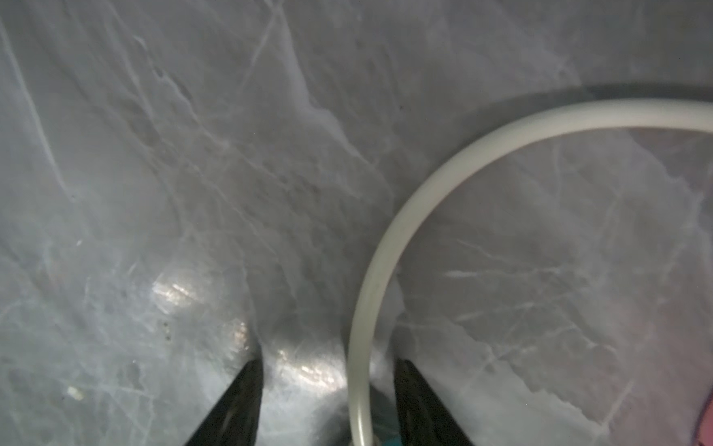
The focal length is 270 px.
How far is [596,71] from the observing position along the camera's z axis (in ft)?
0.283

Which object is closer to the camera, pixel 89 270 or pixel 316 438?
pixel 89 270

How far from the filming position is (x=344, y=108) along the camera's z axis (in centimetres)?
7.9

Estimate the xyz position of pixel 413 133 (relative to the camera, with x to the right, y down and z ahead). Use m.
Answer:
(0.017, -0.025, 0.083)

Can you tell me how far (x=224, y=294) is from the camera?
0.282 feet

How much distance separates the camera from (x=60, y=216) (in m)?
0.074

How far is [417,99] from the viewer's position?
8.2cm

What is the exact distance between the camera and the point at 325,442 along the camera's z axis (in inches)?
4.01

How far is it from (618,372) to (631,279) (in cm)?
3.5

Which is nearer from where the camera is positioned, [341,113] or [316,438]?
[341,113]

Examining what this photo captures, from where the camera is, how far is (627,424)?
11.6 cm

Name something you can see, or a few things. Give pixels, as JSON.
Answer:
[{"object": "thick cord", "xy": [383, 244]}]

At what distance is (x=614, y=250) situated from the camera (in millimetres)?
99

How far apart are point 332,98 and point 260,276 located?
0.185 ft

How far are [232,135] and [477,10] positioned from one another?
7.7 cm

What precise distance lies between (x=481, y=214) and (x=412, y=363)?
5.1 cm

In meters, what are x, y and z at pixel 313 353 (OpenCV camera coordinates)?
(-0.015, 0.043, 0.094)
